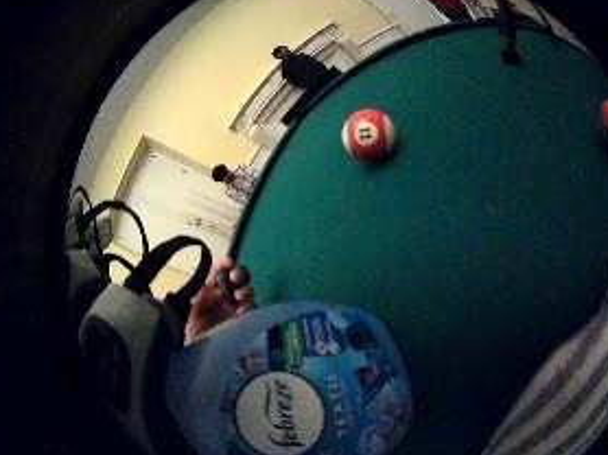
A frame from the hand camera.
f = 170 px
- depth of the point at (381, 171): 162 mm
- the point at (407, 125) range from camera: 153 mm
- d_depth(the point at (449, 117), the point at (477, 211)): 39 mm
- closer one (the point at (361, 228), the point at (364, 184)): The point at (361, 228)
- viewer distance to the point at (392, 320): 87 mm
